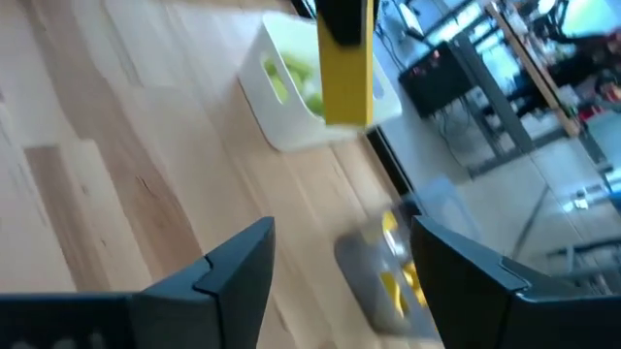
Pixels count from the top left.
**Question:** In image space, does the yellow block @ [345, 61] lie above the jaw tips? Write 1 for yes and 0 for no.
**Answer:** 1

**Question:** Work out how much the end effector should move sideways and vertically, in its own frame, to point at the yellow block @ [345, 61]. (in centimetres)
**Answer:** right: 0.3; up: 5.4

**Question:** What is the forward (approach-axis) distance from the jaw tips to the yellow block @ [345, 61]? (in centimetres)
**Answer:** 6.4

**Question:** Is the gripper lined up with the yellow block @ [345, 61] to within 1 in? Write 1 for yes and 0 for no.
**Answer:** 0

